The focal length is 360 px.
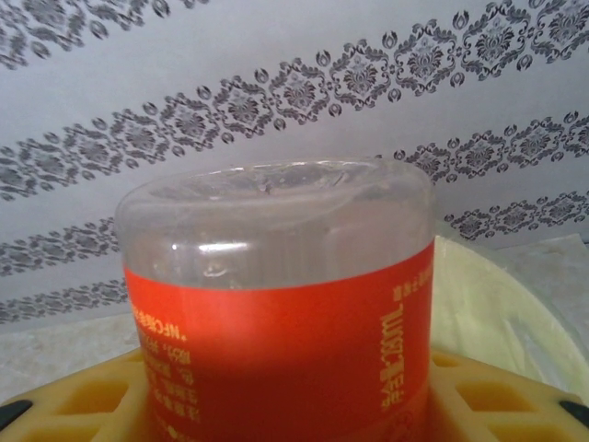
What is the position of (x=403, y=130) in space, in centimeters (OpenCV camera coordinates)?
(11.7, -10.2, 38.8)

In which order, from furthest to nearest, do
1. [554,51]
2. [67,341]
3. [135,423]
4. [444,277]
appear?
[67,341]
[554,51]
[444,277]
[135,423]

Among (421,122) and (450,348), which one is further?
(421,122)

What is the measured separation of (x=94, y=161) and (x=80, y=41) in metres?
0.139

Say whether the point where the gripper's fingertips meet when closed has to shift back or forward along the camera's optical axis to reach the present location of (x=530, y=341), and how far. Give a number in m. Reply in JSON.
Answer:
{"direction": "forward", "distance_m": 0.137}

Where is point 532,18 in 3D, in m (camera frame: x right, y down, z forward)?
(0.203, -0.176, 0.306)

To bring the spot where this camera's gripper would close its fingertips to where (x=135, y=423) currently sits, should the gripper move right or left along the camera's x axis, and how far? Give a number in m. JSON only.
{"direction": "left", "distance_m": 0.028}

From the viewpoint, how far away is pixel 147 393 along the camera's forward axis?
2.62 inches

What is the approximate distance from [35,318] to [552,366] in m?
0.813

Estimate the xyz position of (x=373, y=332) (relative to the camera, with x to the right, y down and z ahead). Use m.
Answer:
(0.012, 0.016, 0.054)

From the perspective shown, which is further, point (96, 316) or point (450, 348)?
point (96, 316)

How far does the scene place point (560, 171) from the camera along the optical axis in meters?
0.438

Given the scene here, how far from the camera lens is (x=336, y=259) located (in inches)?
1.93

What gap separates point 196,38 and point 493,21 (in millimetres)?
256

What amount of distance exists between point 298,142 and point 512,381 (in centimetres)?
35.2

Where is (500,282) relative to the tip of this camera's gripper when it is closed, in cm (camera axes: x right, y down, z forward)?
(13.4, 0.2, 14.2)

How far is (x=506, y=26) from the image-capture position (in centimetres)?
30.9

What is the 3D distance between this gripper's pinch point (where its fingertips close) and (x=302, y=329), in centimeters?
4.9

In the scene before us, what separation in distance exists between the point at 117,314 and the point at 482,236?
2.137 feet

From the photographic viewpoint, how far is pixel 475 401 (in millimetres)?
70

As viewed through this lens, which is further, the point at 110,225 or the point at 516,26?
the point at 110,225

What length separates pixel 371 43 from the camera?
32.0 cm

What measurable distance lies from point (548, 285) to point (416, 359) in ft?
1.822

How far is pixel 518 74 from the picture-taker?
342 millimetres

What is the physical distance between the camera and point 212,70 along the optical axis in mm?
335

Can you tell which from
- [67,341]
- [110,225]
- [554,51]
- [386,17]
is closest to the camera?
[386,17]

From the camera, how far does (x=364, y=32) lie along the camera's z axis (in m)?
0.312
